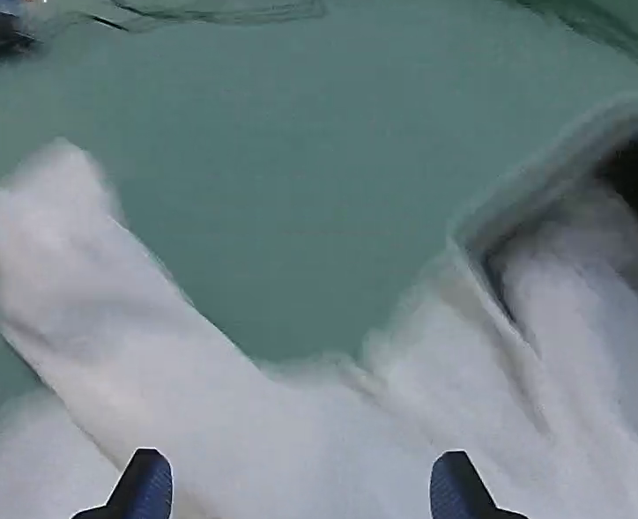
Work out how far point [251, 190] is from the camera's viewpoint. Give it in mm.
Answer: 320 mm
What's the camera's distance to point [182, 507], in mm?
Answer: 172 mm
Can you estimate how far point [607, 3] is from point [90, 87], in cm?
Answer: 84 cm
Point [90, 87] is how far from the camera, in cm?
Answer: 39 cm
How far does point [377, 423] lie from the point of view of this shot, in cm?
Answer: 21 cm
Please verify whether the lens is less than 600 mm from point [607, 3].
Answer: No
